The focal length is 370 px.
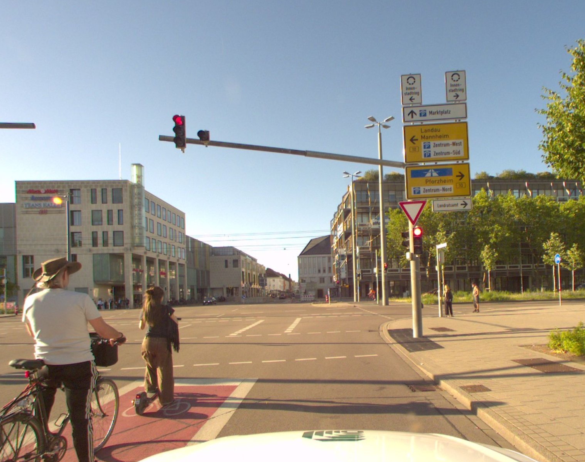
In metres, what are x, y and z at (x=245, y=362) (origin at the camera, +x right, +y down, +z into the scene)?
(-0.99, 2.75, 7.79)

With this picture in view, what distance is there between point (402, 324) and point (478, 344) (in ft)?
19.2

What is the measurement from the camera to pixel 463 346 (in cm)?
829

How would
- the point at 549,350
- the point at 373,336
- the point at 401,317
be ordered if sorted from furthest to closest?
the point at 401,317 > the point at 373,336 > the point at 549,350

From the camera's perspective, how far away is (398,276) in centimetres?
6513

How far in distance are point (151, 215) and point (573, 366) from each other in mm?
75743

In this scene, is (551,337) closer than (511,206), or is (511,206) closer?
(551,337)

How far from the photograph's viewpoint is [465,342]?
888 cm

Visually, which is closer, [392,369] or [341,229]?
[392,369]

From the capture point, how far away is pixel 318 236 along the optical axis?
1487 inches

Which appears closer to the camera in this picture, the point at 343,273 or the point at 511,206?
the point at 511,206

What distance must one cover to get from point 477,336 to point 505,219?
54.3 meters

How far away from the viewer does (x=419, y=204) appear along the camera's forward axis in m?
11.1

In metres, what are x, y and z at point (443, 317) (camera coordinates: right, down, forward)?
(7.15, 4.00, 16.73)

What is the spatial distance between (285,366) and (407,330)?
6.51 meters

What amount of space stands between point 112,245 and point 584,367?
6852 cm

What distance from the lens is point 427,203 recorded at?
37.4 ft

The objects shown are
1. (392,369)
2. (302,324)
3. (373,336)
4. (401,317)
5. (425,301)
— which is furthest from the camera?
(425,301)

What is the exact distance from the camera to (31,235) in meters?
65.2

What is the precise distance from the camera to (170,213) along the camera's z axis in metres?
84.0

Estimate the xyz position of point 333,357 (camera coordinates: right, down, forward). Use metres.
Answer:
(0.93, 2.77, 7.97)

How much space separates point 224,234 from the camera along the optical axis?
114 ft

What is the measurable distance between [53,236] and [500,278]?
79.0m
